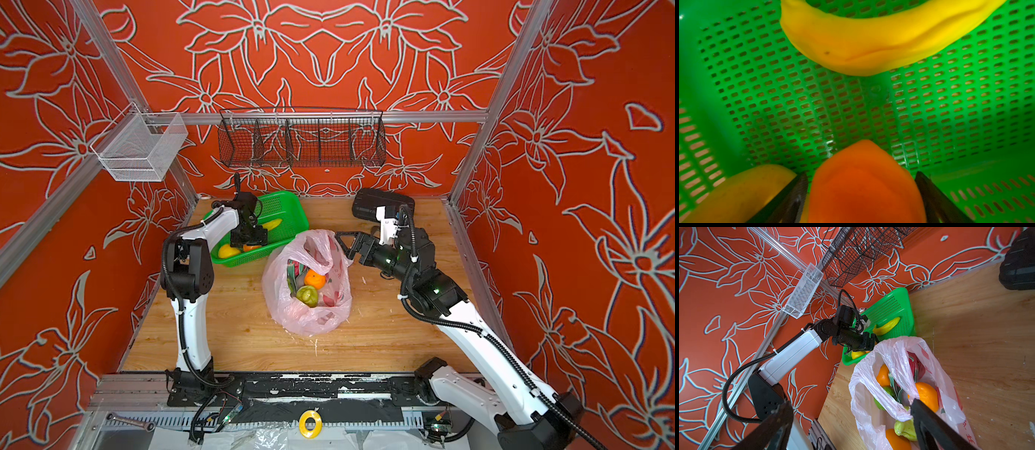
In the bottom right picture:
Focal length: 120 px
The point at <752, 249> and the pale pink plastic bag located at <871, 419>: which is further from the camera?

the point at <752, 249>

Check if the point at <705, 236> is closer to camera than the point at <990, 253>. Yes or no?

no

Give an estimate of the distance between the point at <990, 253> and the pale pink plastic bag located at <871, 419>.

~590 millimeters

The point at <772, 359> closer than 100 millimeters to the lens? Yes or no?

no

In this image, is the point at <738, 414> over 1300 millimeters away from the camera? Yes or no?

no

